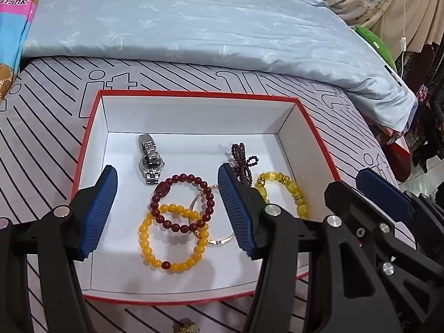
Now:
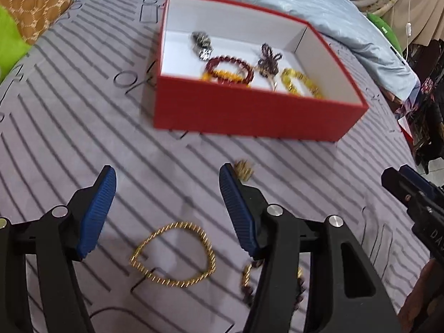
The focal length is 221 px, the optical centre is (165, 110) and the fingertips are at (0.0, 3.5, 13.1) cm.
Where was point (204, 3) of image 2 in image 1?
[151, 99]
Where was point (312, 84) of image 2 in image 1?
[295, 187]
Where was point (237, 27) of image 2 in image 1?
[199, 120]
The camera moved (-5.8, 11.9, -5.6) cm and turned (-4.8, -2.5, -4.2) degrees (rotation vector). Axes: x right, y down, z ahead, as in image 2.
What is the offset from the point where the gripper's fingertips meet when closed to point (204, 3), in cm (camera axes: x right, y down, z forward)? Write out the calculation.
In image 1: (151, 99)
Lens distortion: too large to triangulate
Depth: about 27.7 cm
Right of the camera: about 5.3 cm
Down from the camera: about -14.9 cm
From the fingertips = (right, down, depth) - fingertips = (5.3, -14.9, 27.7) - (0.0, 3.5, 13.1) = (5.3, -18.4, 14.6) cm
Between the fingers? no
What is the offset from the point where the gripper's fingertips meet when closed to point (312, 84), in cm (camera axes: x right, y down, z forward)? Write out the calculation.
In image 1: (295, 187)
Lens distortion: too large to triangulate
Depth: about 26.4 cm
Right of the camera: about 20.9 cm
Down from the camera: about -3.8 cm
From the fingertips = (right, down, depth) - fingertips = (20.9, -3.8, 26.4) - (0.0, 3.5, 13.1) = (20.9, -7.3, 13.3) cm
Between the fingers? no
